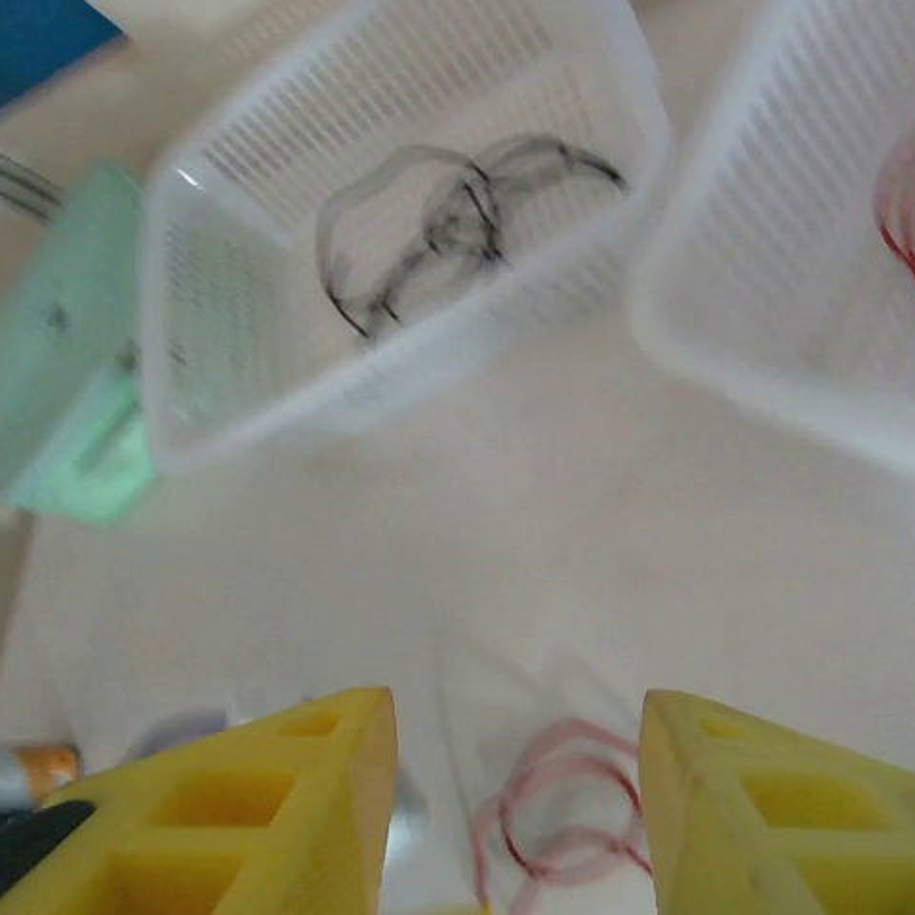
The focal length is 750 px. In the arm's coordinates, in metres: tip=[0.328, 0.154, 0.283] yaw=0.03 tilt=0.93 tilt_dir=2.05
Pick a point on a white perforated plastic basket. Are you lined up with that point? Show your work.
White perforated plastic basket: at (771, 294)
Where the gripper would land if lowered vertically: (836, 725)
Offset right in the picture ≈ 0.001 m
Offset up in the picture ≈ 0.188 m
Picture right, in the arm's axes = (cos(yaw), sin(yaw)) = (cos(0.03), sin(0.03)) = (1.000, 0.030)
Picture up, in the arm's axes = (-sin(yaw), cos(yaw)) = (-0.030, 1.000)
Move = offset right × picture right + offset up × picture up = 0.001 × (1.000, 0.030) + 0.188 × (-0.030, 1.000) = (-0.005, 0.188) m
New position = tip + move = (0.328, 0.154) + (-0.005, 0.188) = (0.323, 0.342) m
Length of the move = √((-0.005)² + 0.188²) = 0.188 m
Lined up (within 0.02 m)? 0.188 ≥ 0.02, so no
